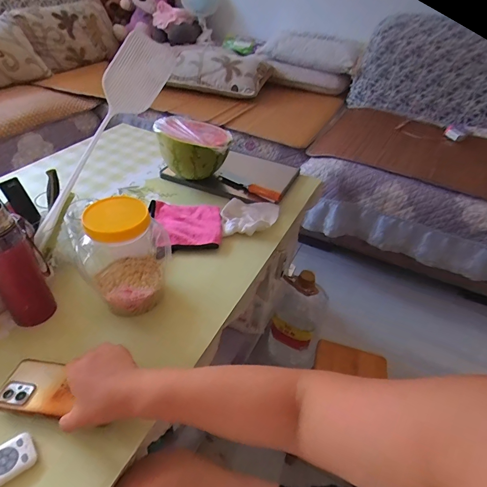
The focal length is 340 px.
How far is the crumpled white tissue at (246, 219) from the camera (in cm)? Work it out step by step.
Endpoints: (220, 214), (279, 212)
Real size ≈ 14.2 cm
Size in the image = √((279 − 220)² + (214 − 212)²) = 59 px
Distance = focal length × real size / size in the image = 340 × 14.2 / 59 = 81.8 cm
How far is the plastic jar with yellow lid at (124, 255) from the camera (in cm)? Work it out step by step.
Endpoints: (117, 195), (118, 315)
Real size ≈ 20.3 cm
Size in the image = √((118 − 117)² + (315 − 195)²) = 120 px
Distance = focal length × real size / size in the image = 340 × 20.3 / 120 = 57.5 cm
